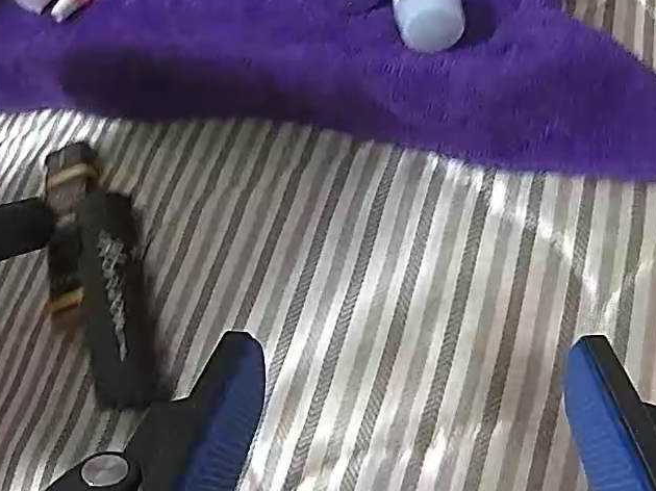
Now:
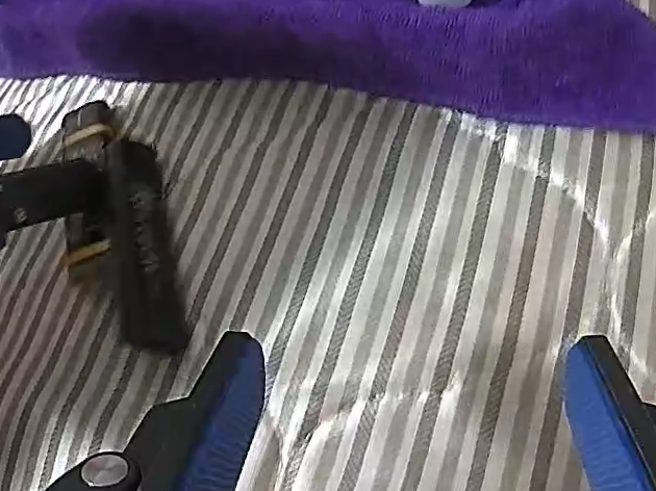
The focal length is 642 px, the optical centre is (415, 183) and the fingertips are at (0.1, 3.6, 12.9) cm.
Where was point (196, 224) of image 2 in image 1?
[181, 266]
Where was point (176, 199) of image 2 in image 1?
[160, 242]
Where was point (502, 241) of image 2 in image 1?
[488, 293]
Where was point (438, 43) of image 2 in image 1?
[423, 89]
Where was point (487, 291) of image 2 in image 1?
[473, 344]
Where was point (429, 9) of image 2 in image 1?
[414, 53]
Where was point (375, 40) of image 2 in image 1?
[359, 84]
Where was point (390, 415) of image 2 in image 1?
[374, 473]
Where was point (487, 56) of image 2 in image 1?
[474, 103]
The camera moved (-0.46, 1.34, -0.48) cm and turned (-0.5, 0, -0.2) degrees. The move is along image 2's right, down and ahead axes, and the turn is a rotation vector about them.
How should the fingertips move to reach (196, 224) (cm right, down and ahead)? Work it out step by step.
Match in image 1: (181, 266)
Lens distortion: too large to triangulate
Estimated depth ≈ 20.5 cm
Right of the camera ≈ -7.3 cm
Down from the camera ≈ 1.4 cm
From the fingertips = (right, down, depth) - fingertips = (-7.3, 1.4, 20.5) - (0.1, 3.6, 12.9) = (-7.4, -2.2, 7.6) cm
Between the fingers? no
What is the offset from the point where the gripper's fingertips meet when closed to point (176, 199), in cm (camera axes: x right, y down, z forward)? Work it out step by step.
Match in image 1: (160, 242)
Lens distortion: too large to triangulate
Estimated depth ≈ 21.1 cm
Right of the camera ≈ -8.3 cm
Down from the camera ≈ 0.6 cm
From the fingertips = (right, down, depth) - fingertips = (-8.3, 0.6, 21.1) - (0.1, 3.6, 12.9) = (-8.4, -3.0, 8.2) cm
Between the fingers? no
